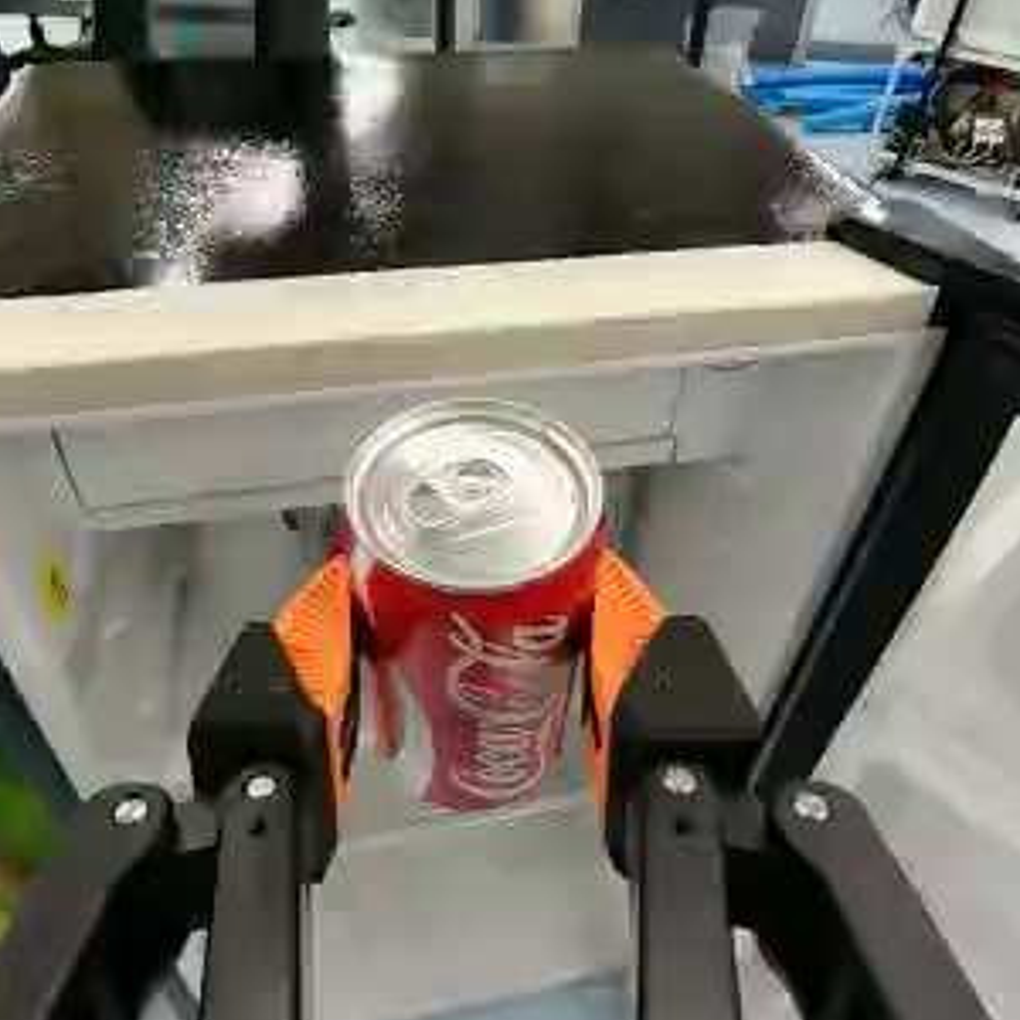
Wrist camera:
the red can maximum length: 10.4 cm
